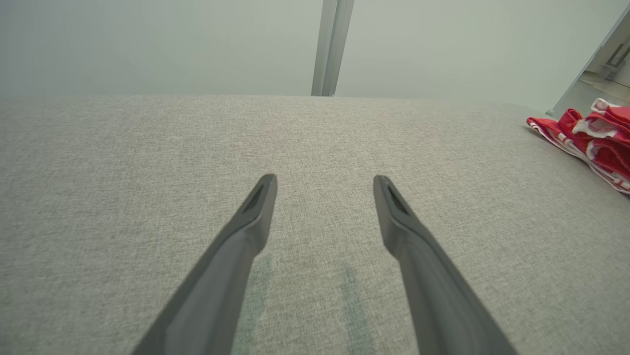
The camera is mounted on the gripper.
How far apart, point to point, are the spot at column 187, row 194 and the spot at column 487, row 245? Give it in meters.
About 0.21m.
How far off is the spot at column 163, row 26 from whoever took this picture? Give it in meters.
About 0.47m.
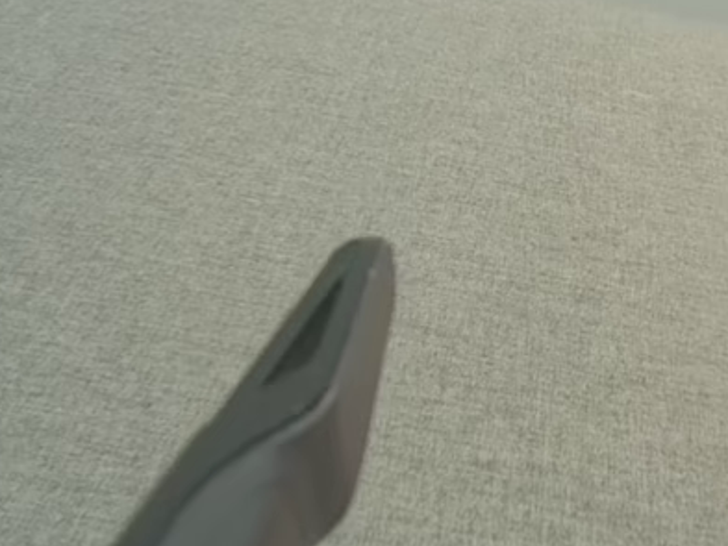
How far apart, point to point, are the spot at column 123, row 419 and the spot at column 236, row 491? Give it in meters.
About 0.15m.
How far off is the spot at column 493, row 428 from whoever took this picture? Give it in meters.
About 0.21m.
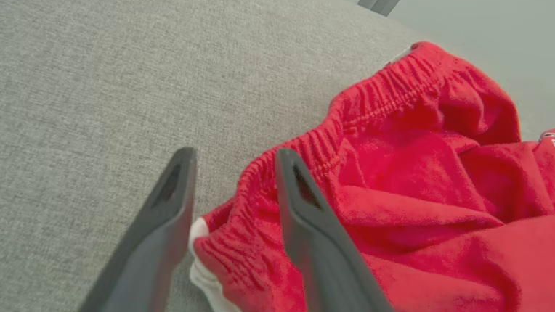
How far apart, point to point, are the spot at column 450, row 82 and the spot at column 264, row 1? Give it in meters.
About 0.17m.
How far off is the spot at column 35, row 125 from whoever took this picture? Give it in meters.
About 0.14m.
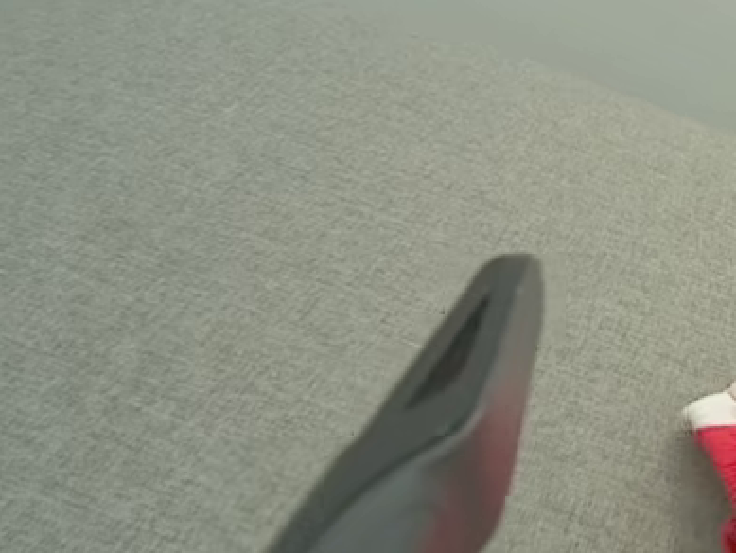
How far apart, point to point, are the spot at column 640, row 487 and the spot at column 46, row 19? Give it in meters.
About 0.31m.
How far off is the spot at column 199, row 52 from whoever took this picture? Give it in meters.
About 0.40m.
